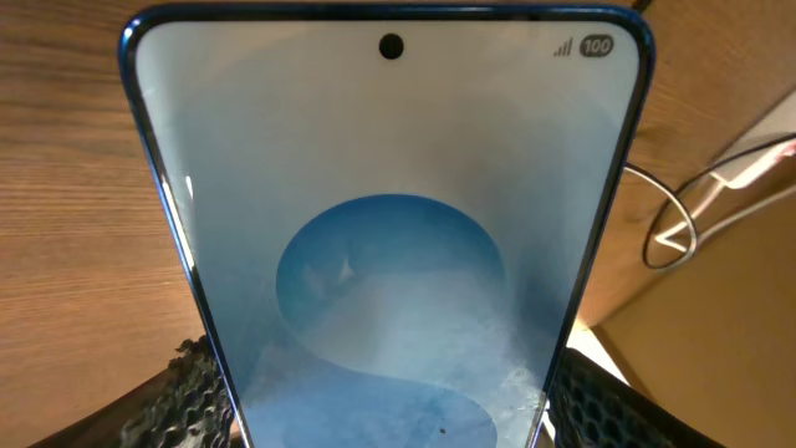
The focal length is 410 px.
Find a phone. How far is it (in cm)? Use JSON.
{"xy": [388, 141], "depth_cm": 6.9}
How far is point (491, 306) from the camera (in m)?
0.09
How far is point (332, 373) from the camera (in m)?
0.10
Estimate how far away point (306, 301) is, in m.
0.09
